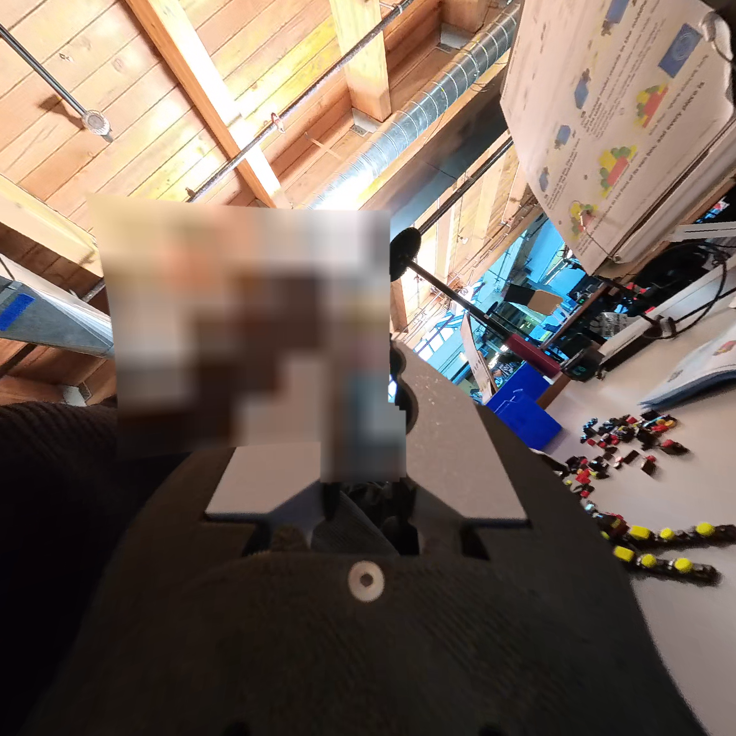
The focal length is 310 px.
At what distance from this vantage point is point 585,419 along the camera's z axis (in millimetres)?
538

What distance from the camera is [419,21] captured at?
2797mm

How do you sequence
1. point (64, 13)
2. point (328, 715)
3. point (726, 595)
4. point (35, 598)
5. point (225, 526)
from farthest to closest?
point (64, 13), point (35, 598), point (726, 595), point (225, 526), point (328, 715)

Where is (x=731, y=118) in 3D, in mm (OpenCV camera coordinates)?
(317, -217, 269)

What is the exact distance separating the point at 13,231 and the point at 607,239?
296.6 cm

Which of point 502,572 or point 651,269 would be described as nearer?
point 502,572

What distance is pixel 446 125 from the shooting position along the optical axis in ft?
9.621

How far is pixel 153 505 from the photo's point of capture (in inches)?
2.56

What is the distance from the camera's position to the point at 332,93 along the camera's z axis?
272.3 cm

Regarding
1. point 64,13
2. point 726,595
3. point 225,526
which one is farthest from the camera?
point 64,13

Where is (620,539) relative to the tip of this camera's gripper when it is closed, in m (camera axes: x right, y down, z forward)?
(0.188, 0.142, 0.077)

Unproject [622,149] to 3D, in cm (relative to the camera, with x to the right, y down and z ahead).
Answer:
(30.4, -26.1, 36.9)

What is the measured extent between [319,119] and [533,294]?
2518mm

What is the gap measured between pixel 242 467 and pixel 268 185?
2903 millimetres

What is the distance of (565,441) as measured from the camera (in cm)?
54.0

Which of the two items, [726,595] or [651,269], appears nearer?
[726,595]

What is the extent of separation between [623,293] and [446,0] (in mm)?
3087

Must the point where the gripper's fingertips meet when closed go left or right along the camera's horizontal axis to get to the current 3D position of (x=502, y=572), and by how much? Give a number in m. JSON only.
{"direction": "right", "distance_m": 0.022}

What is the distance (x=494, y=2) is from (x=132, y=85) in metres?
3.206

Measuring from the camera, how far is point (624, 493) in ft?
0.928

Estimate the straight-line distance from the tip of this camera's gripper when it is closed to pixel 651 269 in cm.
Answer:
250.5

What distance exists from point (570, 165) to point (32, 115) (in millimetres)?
2612

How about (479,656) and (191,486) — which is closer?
(479,656)

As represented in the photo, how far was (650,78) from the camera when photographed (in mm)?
314

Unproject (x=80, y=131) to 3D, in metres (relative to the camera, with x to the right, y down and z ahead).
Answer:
(-1.679, -1.380, 1.803)

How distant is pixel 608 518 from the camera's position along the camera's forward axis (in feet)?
0.775

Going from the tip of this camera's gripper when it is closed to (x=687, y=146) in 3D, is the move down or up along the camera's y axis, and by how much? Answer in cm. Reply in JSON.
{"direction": "up", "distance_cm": 20.3}
